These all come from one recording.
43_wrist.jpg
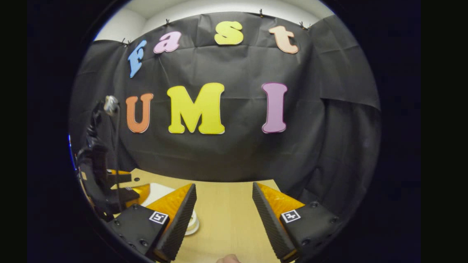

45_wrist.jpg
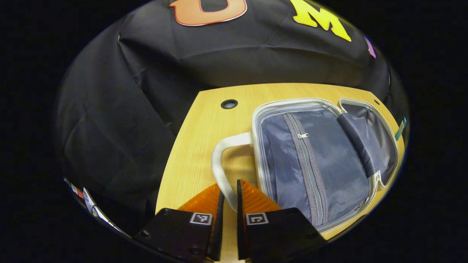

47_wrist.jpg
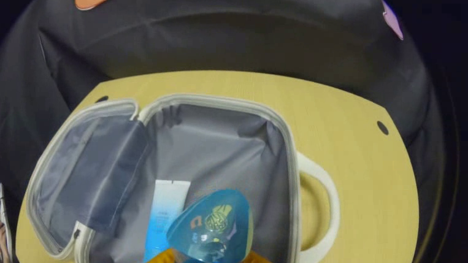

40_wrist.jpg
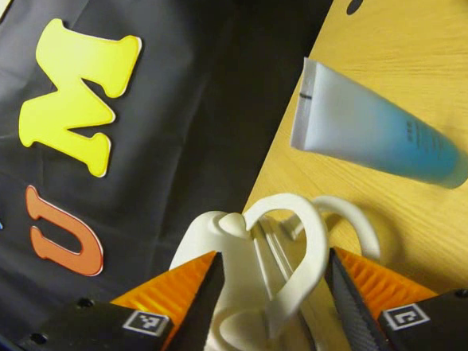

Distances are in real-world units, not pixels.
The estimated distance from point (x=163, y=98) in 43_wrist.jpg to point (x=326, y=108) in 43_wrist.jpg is 1.113 m.
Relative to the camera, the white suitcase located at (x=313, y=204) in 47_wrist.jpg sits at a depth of 0.276 m.
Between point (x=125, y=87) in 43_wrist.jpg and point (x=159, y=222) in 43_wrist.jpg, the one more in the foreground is point (x=159, y=222) in 43_wrist.jpg.
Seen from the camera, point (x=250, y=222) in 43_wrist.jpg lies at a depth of 0.487 m.
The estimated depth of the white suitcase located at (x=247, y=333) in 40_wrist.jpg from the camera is 0.113 m.
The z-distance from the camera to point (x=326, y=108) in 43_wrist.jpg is 0.792 m.
